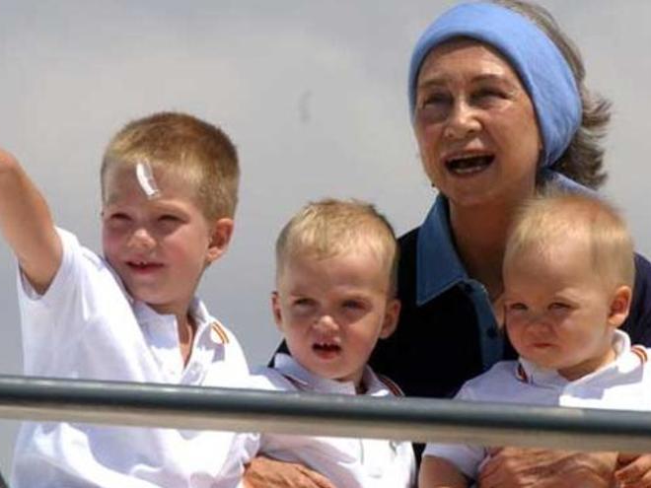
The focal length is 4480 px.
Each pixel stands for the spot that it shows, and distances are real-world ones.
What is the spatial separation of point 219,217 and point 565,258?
1039 millimetres

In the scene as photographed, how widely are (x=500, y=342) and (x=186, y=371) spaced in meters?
1.37

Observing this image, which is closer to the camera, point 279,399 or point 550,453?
point 279,399

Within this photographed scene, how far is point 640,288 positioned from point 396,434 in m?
4.03

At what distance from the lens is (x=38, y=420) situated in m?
8.92

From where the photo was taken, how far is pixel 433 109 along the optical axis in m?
13.2

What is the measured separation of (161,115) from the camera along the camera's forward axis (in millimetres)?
13031

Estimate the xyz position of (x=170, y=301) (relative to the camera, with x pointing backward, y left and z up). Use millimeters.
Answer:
(-12047, 418, -154)

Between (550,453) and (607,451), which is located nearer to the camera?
(607,451)

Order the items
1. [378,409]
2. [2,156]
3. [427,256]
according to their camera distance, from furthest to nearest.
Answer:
[427,256] → [2,156] → [378,409]

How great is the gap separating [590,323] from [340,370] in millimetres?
749

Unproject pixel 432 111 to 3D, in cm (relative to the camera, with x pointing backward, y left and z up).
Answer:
(-1317, -31, 39)

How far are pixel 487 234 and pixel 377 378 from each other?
81 centimetres

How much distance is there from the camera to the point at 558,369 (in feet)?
39.8

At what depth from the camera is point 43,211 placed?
11.3 metres

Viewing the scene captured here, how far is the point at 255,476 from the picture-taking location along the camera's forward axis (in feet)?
39.0

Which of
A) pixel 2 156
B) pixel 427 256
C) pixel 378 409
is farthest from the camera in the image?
pixel 427 256

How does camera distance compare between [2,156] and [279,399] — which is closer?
[279,399]

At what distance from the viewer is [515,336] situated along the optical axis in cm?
1208

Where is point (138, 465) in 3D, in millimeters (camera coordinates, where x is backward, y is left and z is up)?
(-11429, 477, -567)

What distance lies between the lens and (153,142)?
488 inches

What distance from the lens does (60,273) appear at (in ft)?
37.7

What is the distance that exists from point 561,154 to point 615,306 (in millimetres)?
1687
